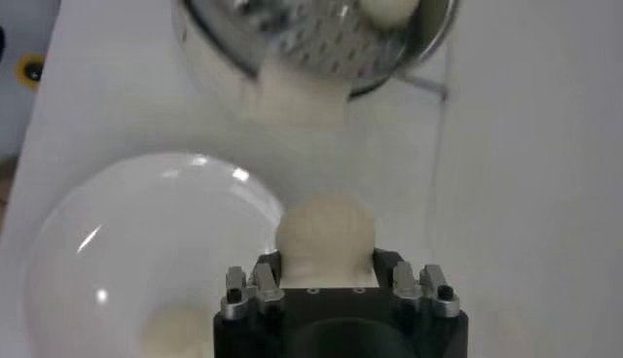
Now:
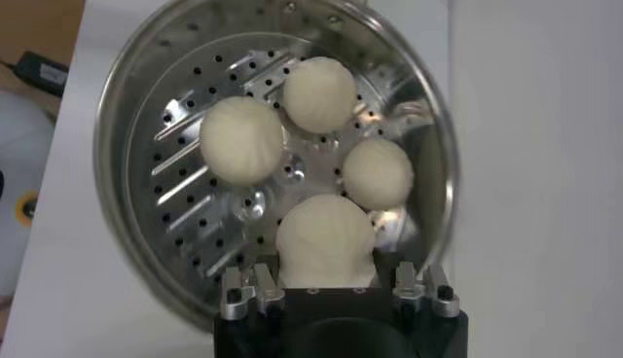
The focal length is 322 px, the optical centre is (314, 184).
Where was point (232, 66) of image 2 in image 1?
out of view
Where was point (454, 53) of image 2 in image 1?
out of view
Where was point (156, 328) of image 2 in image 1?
[170, 131]
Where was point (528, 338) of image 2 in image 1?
[499, 186]
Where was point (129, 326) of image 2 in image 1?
[146, 124]
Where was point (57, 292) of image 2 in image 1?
[82, 78]
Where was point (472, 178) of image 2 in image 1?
[467, 64]
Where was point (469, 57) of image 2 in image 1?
out of view
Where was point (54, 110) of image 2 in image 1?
out of view
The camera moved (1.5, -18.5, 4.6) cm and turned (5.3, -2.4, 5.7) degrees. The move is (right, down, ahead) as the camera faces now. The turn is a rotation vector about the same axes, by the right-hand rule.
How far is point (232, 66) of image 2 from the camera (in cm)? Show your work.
In image 1: out of view, so can't triangulate
Depth by eye ≈ 31.6 cm
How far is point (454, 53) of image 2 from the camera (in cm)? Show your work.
In image 1: out of view, so can't triangulate
Depth by eye ≈ 62.4 cm
